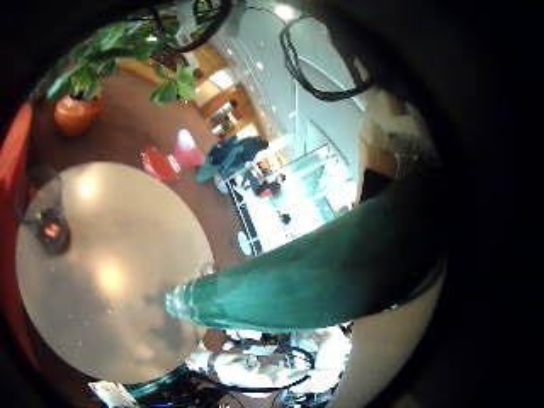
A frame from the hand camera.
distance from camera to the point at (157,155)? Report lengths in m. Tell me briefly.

Maybe 1.16 m.

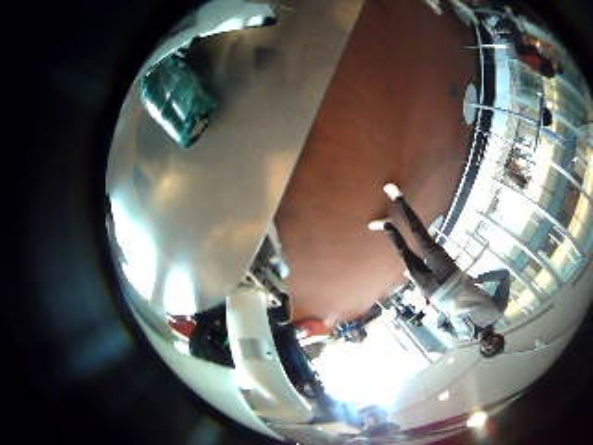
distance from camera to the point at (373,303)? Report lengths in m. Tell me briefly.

Maybe 3.37 m.

